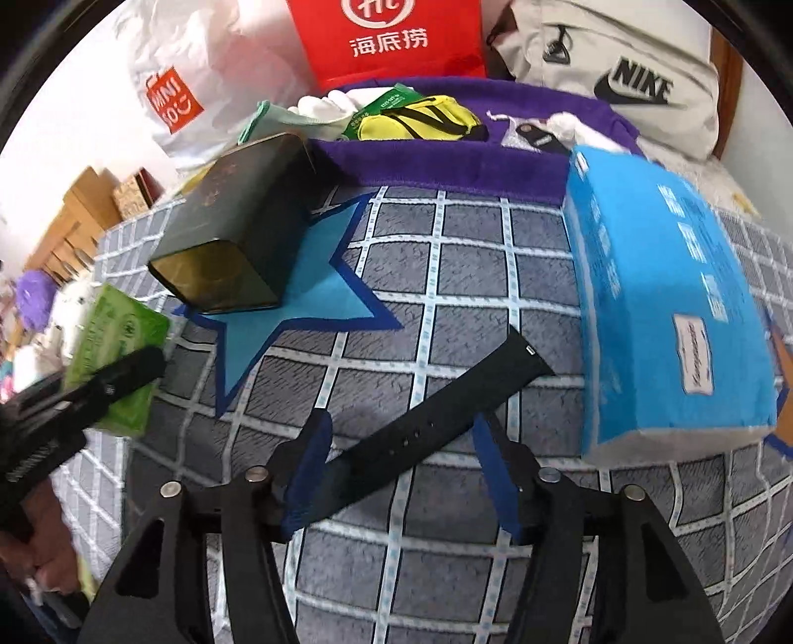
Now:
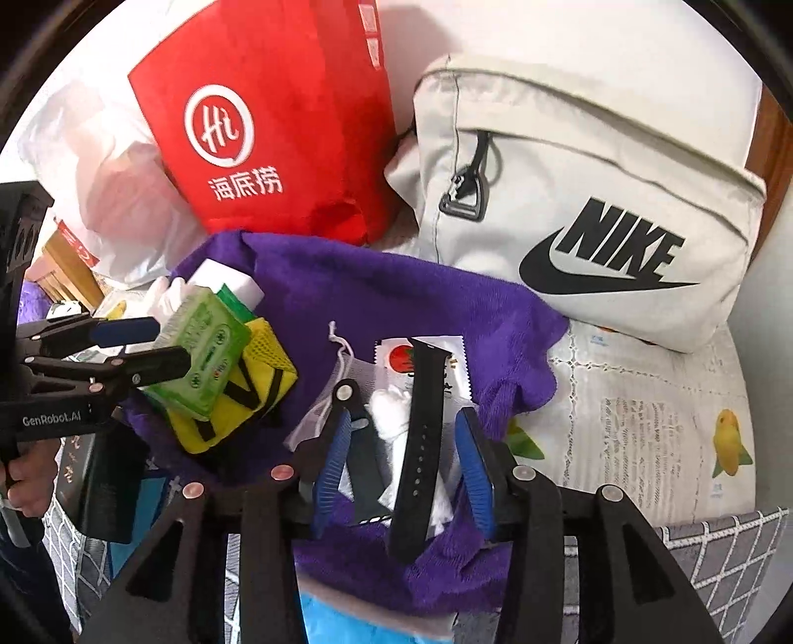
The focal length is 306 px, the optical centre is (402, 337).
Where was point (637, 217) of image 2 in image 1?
[646, 68]
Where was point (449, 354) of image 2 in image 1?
hidden
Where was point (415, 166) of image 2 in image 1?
[516, 42]
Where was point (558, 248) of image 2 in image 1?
[612, 78]
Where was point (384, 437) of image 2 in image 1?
[569, 137]
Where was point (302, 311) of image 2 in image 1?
hidden
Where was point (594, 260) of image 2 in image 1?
[631, 86]
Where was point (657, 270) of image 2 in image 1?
[664, 96]
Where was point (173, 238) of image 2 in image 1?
[289, 94]
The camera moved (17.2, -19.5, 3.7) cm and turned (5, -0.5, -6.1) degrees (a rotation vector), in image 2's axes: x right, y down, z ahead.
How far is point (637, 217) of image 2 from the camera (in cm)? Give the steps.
Match in image 1: (646, 68)
Lens distortion: too large to triangulate
Depth by eye ≈ 14.1 cm
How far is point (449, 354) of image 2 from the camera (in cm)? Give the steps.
Match in image 1: hidden, so can't triangulate
Depth by eye ≈ 20.6 cm
